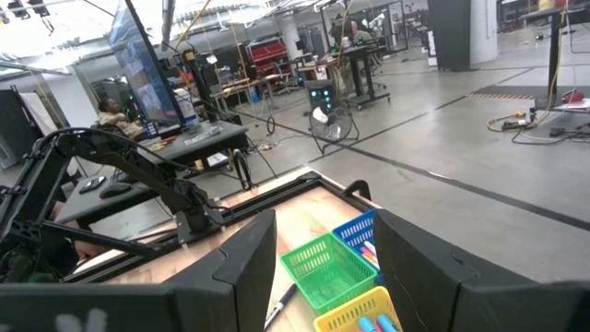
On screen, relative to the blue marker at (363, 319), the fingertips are higher.
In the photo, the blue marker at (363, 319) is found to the right of the gripper.
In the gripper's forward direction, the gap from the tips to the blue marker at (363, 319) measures 21.4 centimeters.
